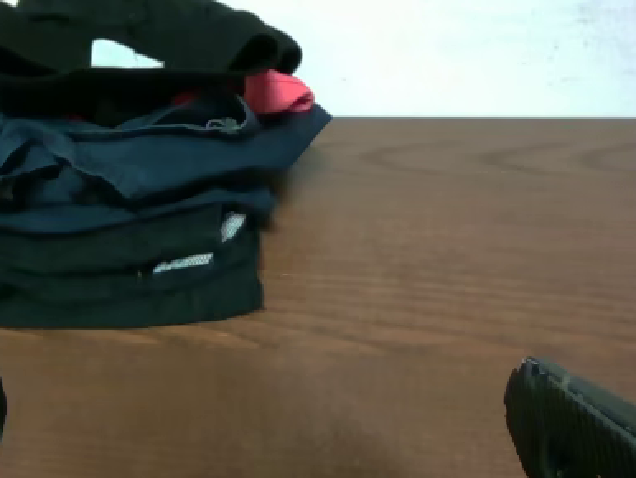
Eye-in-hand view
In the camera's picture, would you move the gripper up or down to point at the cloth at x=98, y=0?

Up.

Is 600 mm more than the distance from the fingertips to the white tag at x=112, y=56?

Yes.

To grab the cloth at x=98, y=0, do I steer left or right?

Left.

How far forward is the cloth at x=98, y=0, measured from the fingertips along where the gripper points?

About 362 mm.

